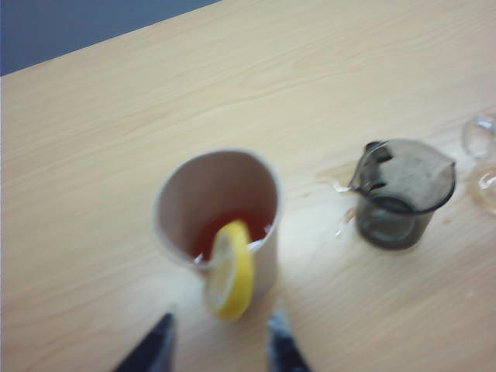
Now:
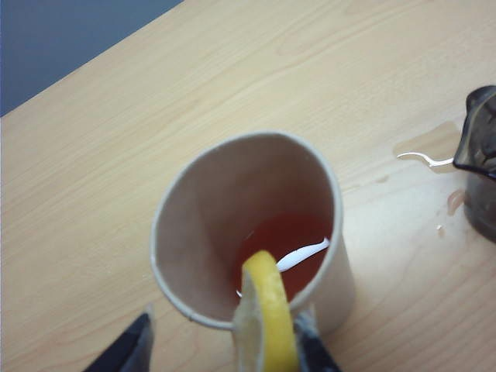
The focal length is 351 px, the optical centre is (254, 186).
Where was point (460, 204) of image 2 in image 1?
[352, 217]
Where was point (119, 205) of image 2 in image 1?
[88, 191]
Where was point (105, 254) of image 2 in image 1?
[72, 230]
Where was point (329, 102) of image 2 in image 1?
[275, 133]
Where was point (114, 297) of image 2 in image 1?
[80, 266]
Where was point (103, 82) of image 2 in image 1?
[76, 79]
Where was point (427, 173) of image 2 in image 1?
[334, 195]
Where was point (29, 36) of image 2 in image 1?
[9, 24]
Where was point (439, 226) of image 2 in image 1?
[337, 230]
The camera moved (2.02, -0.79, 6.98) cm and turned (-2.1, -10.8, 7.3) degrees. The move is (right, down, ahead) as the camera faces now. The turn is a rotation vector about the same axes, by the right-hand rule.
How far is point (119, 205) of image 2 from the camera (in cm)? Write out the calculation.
Same point in image 1: (88, 191)
Lens distortion: small
Without the rotation = (88, 191) rotated by (2.1, 10.8, -7.3) degrees = (164, 194)
Parallax in x = 164 - 119 = 45 px
Pixels from centre = 164 - 254 = -90 px
Depth = (focal length * move right - pixels from centre * move ahead) / parallax = (351 * 2.02 - (-90) * 6.98) / 45 = (709.02 - (-628.2)) / 45 = 1337.22 / 45 = 29.7 cm
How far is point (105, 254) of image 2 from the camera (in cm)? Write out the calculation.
Same point in image 1: (72, 230)
Lens distortion: small
Without the rotation = (72, 230) rotated by (2.1, 10.8, -7.3) degrees = (155, 231)
Parallax in x = 155 - 105 = 50 px
Pixels from centre = 155 - 254 = -99 px
Depth = (focal length * move right - pixels from centre * move ahead) / parallax = (351 * 2.02 - (-99) * 6.98) / 50 = (709.02 - (-691.02)) / 50 = 1400.04 / 50 = 28.0 cm
